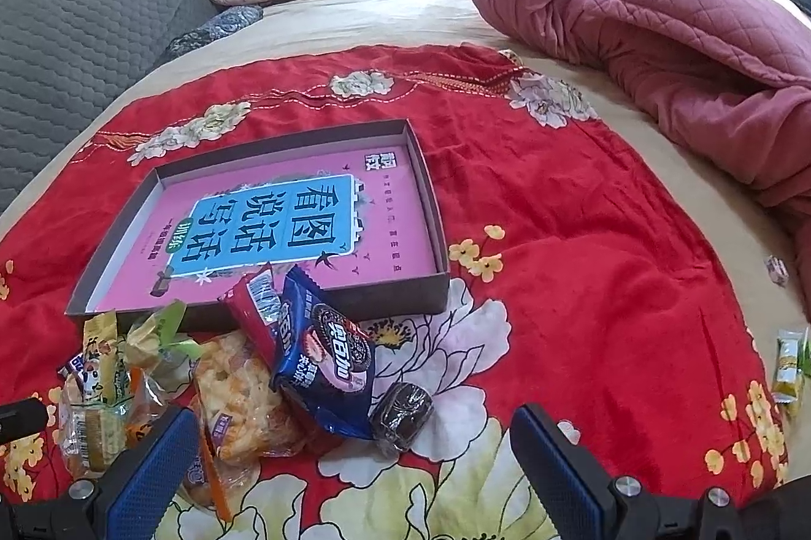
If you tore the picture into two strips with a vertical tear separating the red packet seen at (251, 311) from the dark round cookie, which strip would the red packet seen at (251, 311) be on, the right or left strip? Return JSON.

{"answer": "left"}

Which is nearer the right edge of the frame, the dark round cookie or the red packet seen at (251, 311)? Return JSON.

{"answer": "the dark round cookie"}

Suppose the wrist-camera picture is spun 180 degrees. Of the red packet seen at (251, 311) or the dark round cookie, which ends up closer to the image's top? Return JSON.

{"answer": "the dark round cookie"}

